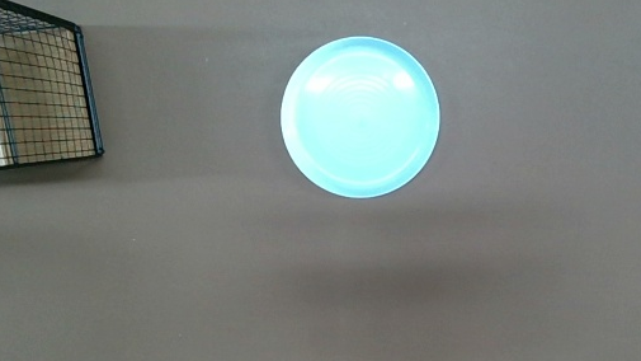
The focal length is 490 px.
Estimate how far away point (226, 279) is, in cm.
63.1
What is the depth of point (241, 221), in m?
0.617
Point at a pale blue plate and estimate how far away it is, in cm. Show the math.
Location: (358, 103)
Edges: (360, 37), (360, 197)
Span in the image = 197 - 37 = 160 px
Physical span ~ 18.6 cm
Distance from the camera = focal length * physical span / span in the image = 490 * 18.6 / 160 = 57.0 cm
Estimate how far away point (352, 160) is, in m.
0.595
